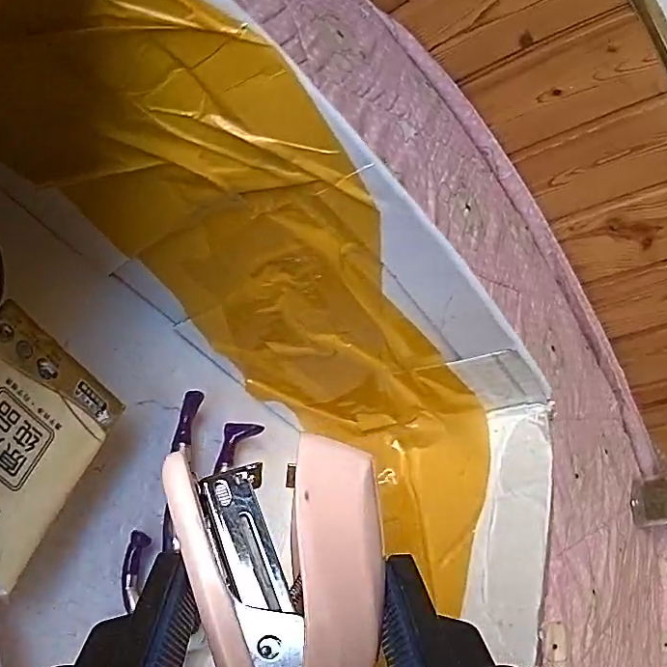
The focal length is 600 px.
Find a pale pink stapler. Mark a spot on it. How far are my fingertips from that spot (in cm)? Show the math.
Where the fingertips would meet: pixel (282, 571), depth ~ 13.1 cm
Pale pink stapler: pixel (296, 644), depth ~ 11.1 cm
Ahead = object depth - fingertip depth = 11.1 - 13.1 = -2.0 cm
Right of the fingertips ~ 0.3 cm
Down from the fingertips ~ 1.0 cm
Straight-line distance = sqrt(ahead**2 + right**2 + down**2) = sqrt((-2.0)**2 + 0.3**2 + 1.0**2) = 2.3 cm
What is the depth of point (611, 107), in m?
0.433
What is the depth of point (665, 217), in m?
0.494
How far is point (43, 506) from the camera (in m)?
0.162
